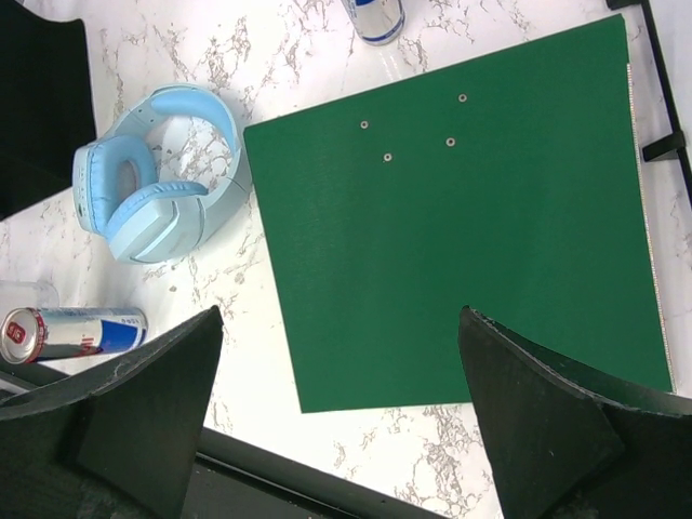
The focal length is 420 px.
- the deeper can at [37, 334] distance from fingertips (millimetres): 372
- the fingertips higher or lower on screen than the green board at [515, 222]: lower
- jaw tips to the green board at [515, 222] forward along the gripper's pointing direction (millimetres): 162
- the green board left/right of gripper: right
